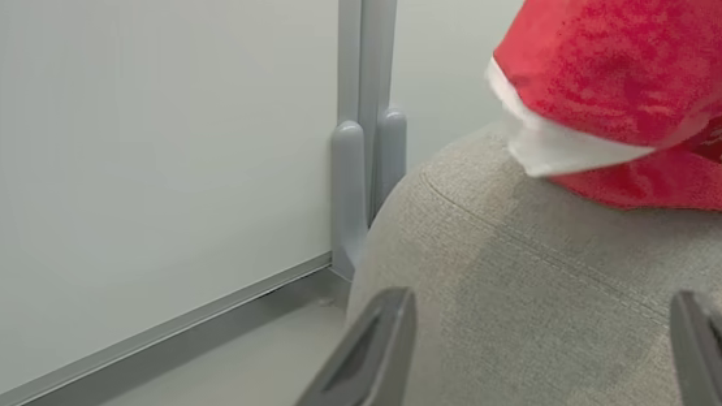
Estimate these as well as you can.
> Give the depth of point [506, 327] relative to the camera. Give it in inches. Format: JSON
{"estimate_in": 13.9}
> Report the depth value at point [626, 85]. Give it in inches. Format: JSON
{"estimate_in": 8.8}
> Say which is nearer to the lens: point [25, 194] or point [517, 316]. Format: JSON
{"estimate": "point [517, 316]"}
> which one is more distant point [601, 12] or point [203, 63]
Format: JSON
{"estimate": "point [203, 63]"}
> So how far away from us is point [18, 120] in this picture? Give it in inches. Format: JSON
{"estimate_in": 20.5}
> Point [18, 120] from point [506, 327], distance? Give it in inches. Format: JSON
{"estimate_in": 15.0}
